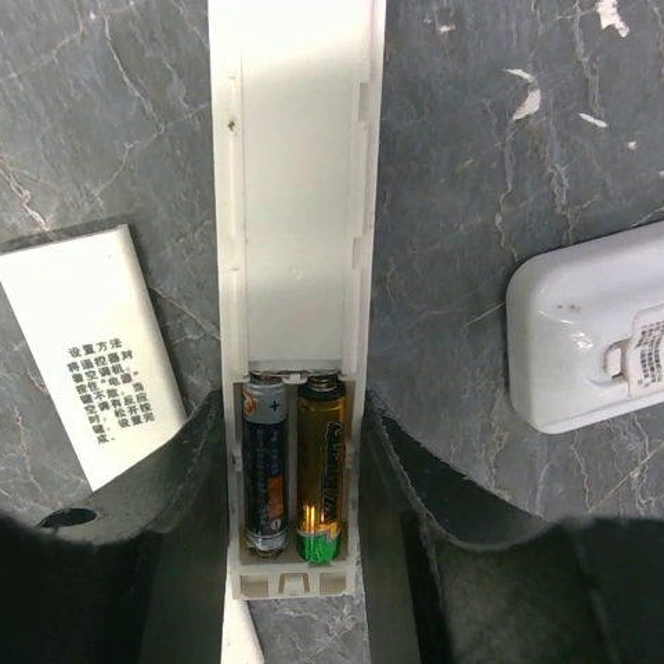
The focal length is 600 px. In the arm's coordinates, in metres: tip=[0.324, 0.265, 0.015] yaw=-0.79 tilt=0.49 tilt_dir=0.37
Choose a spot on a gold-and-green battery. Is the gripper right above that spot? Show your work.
Gold-and-green battery: at (324, 418)
Where the gripper would land: (296, 401)
Offset right in the picture ≈ 0.000 m
Offset up in the picture ≈ 0.011 m, ignoring height (the point only appears below the landing spot because of the viewpoint)
Picture right, in the arm's axes = (cos(yaw), sin(yaw)) = (cos(-0.79), sin(-0.79)) = (0.704, -0.710)
Picture up, in the arm's axes = (-sin(yaw), cos(yaw)) = (0.710, 0.704)
Move = offset right · picture right + offset up · picture up = 0.000 · (0.704, -0.710) + 0.011 · (0.710, 0.704) = (0.008, 0.008) m
New position = tip + move = (0.324, 0.265) + (0.008, 0.008) = (0.332, 0.273) m
Distance to move = √(0.008² + 0.008²) = 0.011 m
Lined up (within 0.02 m)? 0.011 < 0.02, so yes
